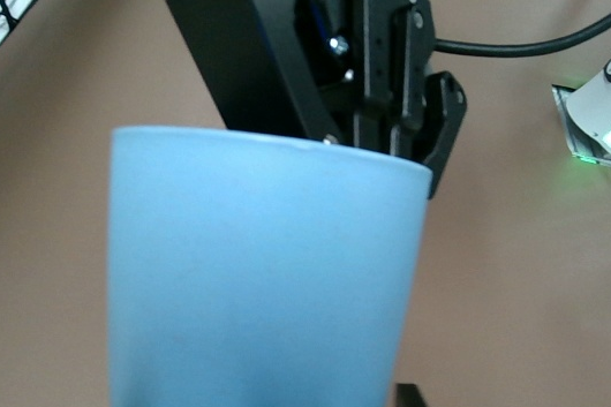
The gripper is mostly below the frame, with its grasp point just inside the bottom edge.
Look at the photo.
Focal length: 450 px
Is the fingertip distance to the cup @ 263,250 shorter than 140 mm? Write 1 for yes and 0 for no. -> 1
